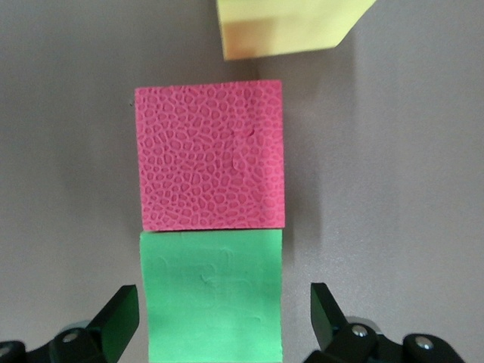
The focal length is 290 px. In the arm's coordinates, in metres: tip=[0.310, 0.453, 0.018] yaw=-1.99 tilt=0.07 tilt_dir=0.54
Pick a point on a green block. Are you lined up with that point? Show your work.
Green block: at (212, 281)
Going straight down, the gripper lands at: (224, 289)
Offset right in the picture ≈ 0.001 m
Offset up in the picture ≈ 0.023 m
Picture right, in the arm's axes = (cos(yaw), sin(yaw)) = (cos(-1.99), sin(-1.99)) = (-0.407, -0.913)
Picture up, in the arm's axes = (-sin(yaw), cos(yaw)) = (0.913, -0.407)
Move = offset right × picture right + offset up × picture up = 0.001 × (-0.407, -0.913) + 0.023 × (0.913, -0.407) = (0.021, -0.010) m
New position = tip + move = (0.310, 0.453) + (0.021, -0.010) = (0.331, 0.443) m
Length of the move = √(0.021² + (-0.010)²) = 0.023 m
Lined up (within 0.02 m)? 0.023 ≥ 0.02, so no
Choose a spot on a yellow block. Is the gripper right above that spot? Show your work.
Yellow block: at (258, 28)
Going straight down, the gripper lands at: (224, 289)
Offset right in the picture ≈ 0.021 m
Offset up in the picture ≈ 0.135 m
Picture right, in the arm's axes = (cos(yaw), sin(yaw)) = (cos(-1.99), sin(-1.99)) = (-0.407, -0.913)
Picture up, in the arm's axes = (-sin(yaw), cos(yaw)) = (0.913, -0.407)
Move = offset right × picture right + offset up × picture up = 0.021 × (-0.407, -0.913) + 0.135 × (0.913, -0.407) = (0.115, -0.074) m
New position = tip + move = (0.310, 0.453) + (0.115, -0.074) = (0.425, 0.379) m
Length of the move = √(0.115² + (-0.074)²) = 0.137 m
Lined up (within 0.02 m)? 0.137 ≥ 0.02, so no
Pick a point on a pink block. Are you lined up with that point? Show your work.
Pink block: at (210, 150)
Going straight down, the gripper lands at: (224, 289)
Offset right in the picture ≈ 0.002 m
Offset up in the picture ≈ 0.076 m
Picture right, in the arm's axes = (cos(yaw), sin(yaw)) = (cos(-1.99), sin(-1.99)) = (-0.407, -0.913)
Picture up, in the arm's axes = (-sin(yaw), cos(yaw)) = (0.913, -0.407)
Move = offset right × picture right + offset up × picture up = 0.002 × (-0.407, -0.913) + 0.076 × (0.913, -0.407) = (0.069, -0.033) m
New position = tip + move = (0.310, 0.453) + (0.069, -0.033) = (0.379, 0.420) m
Length of the move = √(0.069² + (-0.033)²) = 0.076 m
Lined up (within 0.02 m)? 0.076 ≥ 0.02, so no
